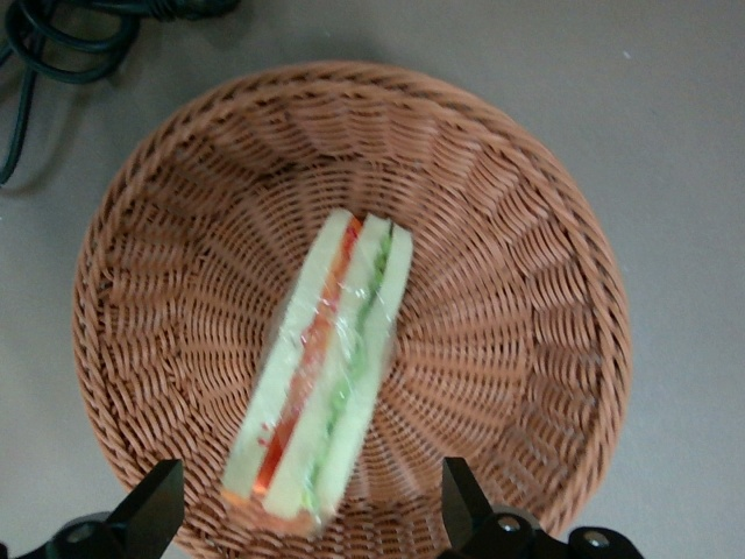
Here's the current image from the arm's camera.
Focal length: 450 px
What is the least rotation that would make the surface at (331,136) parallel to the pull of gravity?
Roughly 32 deg
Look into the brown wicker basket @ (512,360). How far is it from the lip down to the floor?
Roughly 0.04 m
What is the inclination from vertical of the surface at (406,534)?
Roughly 36 deg
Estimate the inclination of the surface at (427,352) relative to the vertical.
Roughly 87 deg
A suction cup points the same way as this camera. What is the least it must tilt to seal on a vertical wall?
Roughly 78 deg
